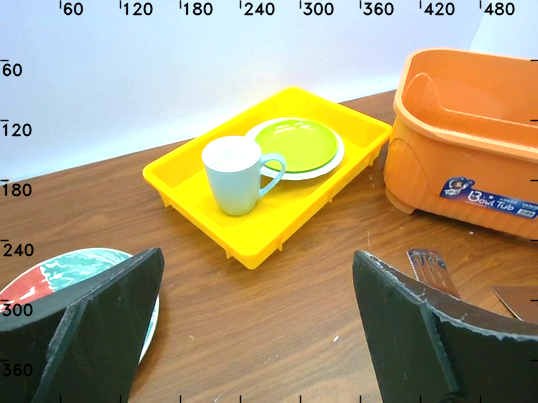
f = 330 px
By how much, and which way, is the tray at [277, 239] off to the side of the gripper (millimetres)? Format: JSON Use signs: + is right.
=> {"right_mm": 14}
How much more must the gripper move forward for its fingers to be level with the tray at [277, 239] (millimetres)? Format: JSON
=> {"estimate_mm": 179}
